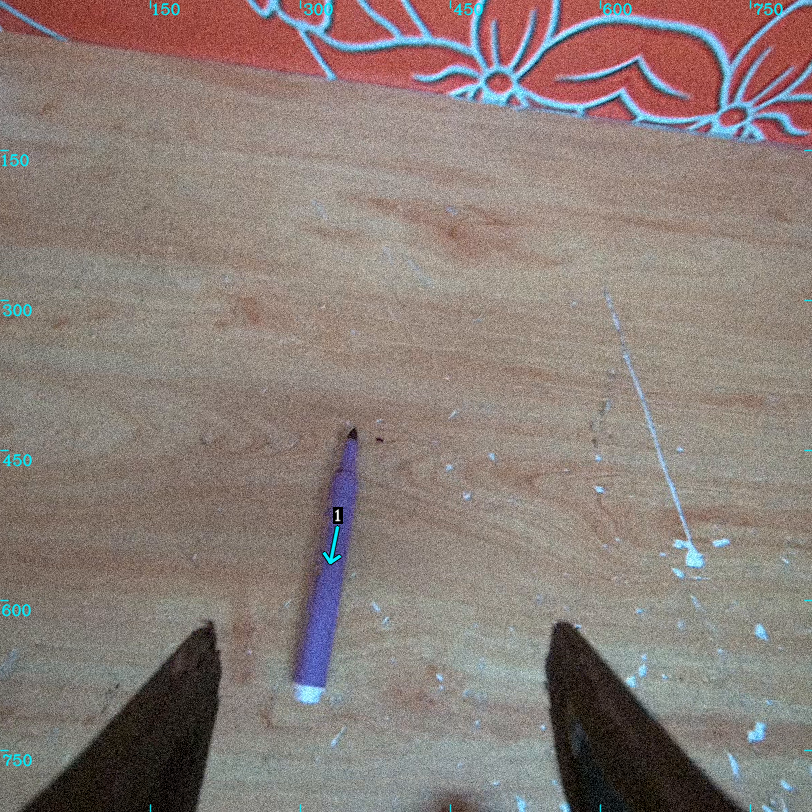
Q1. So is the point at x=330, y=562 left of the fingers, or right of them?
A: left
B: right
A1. A: left

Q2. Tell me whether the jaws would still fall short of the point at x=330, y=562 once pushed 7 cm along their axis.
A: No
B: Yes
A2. B: Yes

